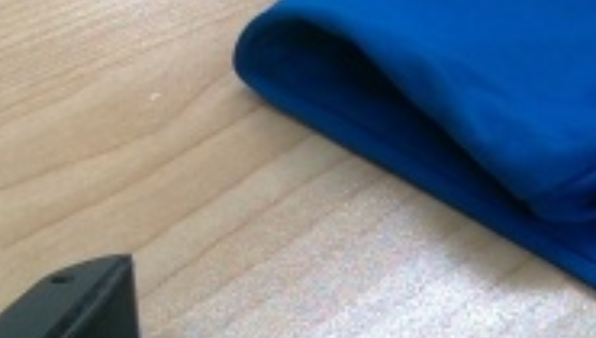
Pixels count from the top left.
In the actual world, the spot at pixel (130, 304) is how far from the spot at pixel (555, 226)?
67 mm.
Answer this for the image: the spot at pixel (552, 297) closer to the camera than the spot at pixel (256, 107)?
Yes.
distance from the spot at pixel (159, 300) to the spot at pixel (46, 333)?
41 mm.
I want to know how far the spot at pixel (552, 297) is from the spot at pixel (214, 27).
84 mm.
